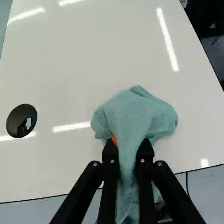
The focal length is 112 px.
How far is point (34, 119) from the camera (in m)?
0.28
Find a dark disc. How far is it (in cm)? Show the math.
Location: (21, 120)
Edge pixels: (8, 134), (34, 107)
Apparent span = √((34 - 8)² + (134 - 107)²) = 37 px
Actual span ≈ 8.7 cm
Depth = focal length × actual span / apparent span = 112 × 8.7 / 37 = 26.3 cm
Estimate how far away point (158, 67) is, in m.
0.29
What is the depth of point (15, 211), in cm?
92.3
